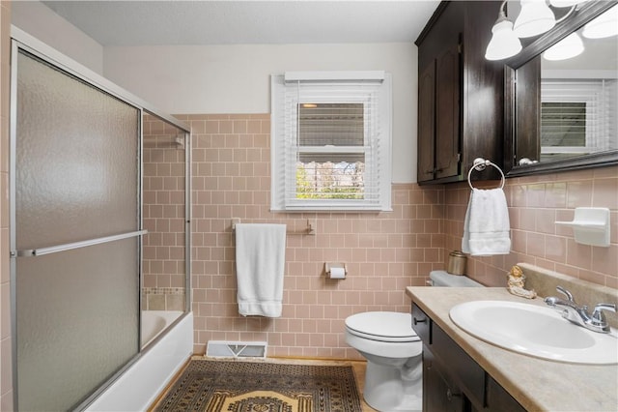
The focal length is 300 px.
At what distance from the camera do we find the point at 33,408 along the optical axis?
1075 millimetres

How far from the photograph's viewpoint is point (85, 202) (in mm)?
1292

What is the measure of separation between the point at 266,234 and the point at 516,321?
153cm

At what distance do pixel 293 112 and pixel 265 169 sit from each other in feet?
1.55

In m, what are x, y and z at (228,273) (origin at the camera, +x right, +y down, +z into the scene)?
(-0.61, 0.51, 2.27)

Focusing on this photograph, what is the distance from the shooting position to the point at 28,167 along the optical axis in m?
1.04

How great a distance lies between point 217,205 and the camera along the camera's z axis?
7.44 feet

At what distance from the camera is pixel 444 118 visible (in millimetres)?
1749

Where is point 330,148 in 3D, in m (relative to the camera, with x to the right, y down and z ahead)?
(0.16, -0.43, 2.22)

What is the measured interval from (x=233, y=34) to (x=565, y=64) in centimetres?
192

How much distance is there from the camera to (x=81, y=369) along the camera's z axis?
129 cm

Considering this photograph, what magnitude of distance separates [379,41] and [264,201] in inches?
56.8

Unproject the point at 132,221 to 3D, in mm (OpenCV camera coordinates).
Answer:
(-970, 88, 1646)

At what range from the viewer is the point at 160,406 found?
174cm

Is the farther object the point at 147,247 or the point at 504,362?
the point at 147,247

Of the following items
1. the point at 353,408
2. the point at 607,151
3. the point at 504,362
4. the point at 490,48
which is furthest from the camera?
the point at 353,408

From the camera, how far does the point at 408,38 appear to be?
2143 millimetres

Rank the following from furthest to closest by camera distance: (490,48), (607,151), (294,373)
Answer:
1. (294,373)
2. (490,48)
3. (607,151)

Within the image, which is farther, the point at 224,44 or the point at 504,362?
the point at 224,44

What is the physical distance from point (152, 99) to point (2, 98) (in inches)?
58.5

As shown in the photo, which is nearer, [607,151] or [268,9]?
[607,151]

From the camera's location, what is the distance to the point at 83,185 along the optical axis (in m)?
1.28

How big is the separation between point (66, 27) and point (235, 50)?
3.56ft
